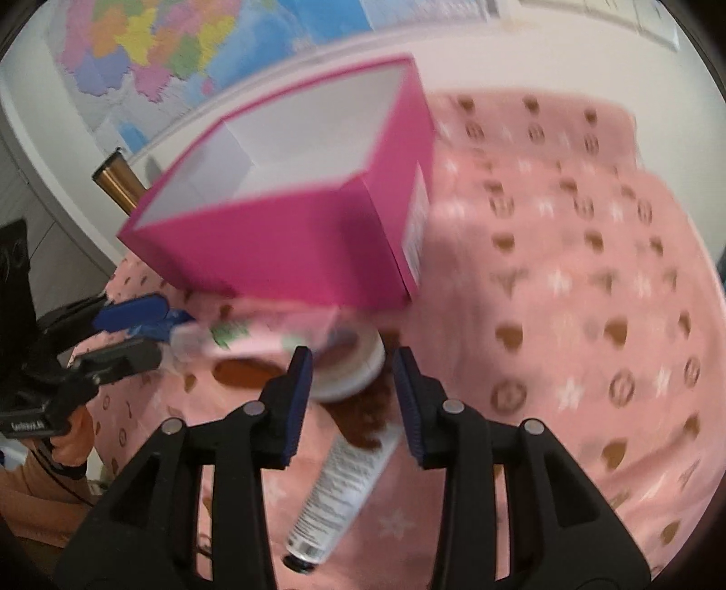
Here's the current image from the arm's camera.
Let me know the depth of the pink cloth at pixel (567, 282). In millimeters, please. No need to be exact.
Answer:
I'd say 145 mm.
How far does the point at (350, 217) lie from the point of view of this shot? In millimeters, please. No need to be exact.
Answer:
118 mm.
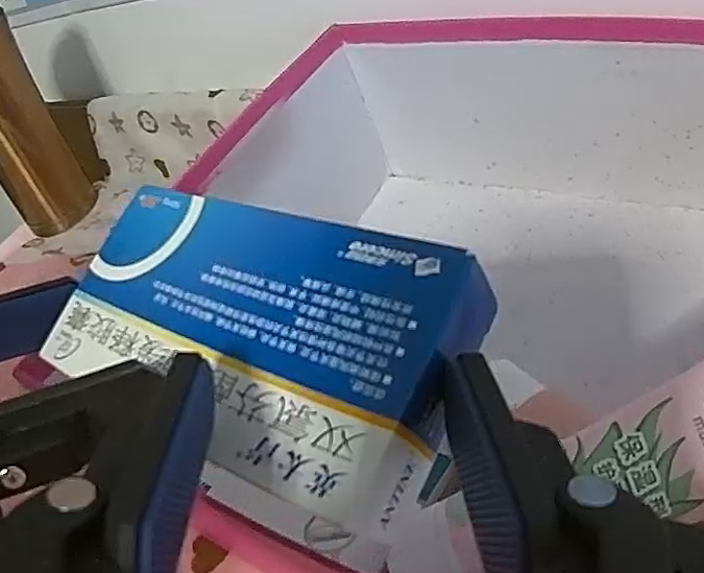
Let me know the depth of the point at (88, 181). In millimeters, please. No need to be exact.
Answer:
I'd say 503 mm.
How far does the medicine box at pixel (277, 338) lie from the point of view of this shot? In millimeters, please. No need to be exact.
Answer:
131 mm.
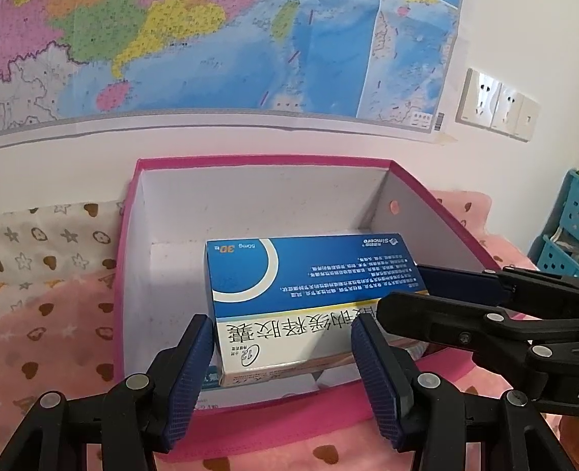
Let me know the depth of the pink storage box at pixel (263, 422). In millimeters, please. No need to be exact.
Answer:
I'd say 137 mm.
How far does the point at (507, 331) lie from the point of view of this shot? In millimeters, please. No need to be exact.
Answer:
83 mm.
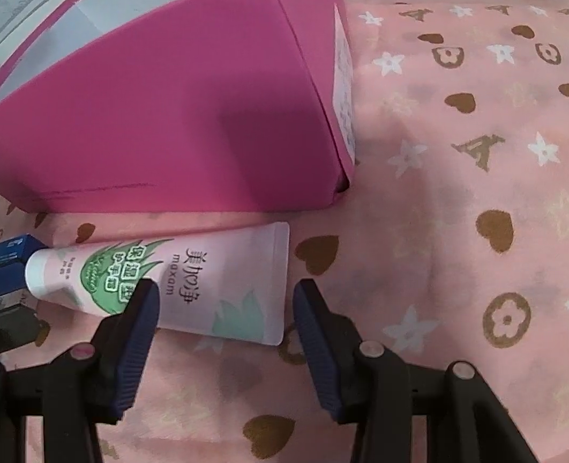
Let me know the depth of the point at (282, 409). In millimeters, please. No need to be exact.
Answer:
I'd say 109 mm.
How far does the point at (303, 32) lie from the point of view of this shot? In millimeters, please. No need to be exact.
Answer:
80 mm.
